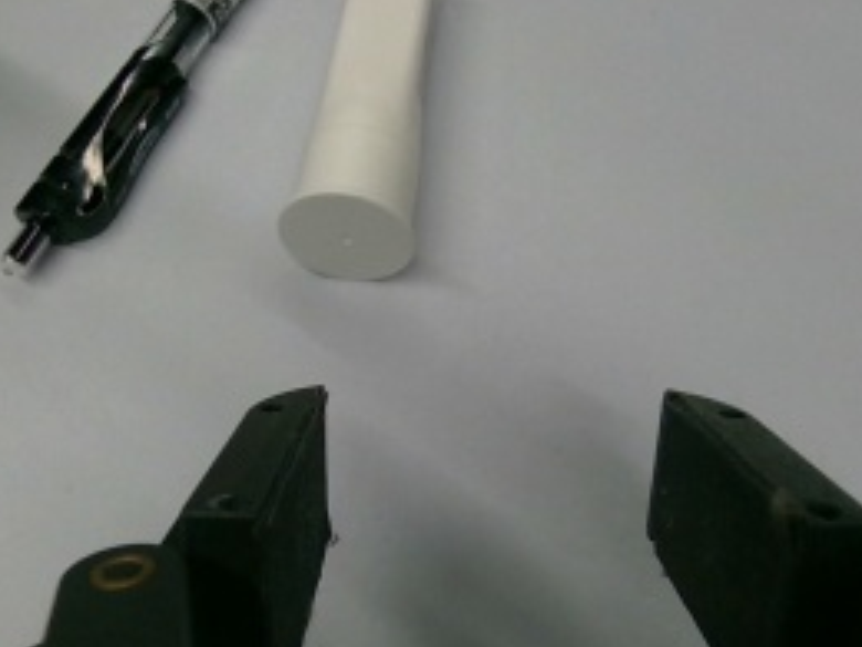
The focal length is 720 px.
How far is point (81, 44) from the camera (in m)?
0.180
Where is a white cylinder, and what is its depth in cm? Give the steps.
Location: (366, 131)
Edge pixels: (313, 129), (419, 138)
Apparent size = sqrt((419 - 313)^2 + (138 - 129)^2) = 106 px
Physical size: about 2.1 cm
Depth = focal length * physical size / apparent size = 720 * 2.1 / 106 = 14.3 cm
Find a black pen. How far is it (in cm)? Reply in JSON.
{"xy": [117, 131], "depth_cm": 15.7}
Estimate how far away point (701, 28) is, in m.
0.182
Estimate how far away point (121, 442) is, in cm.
13.6
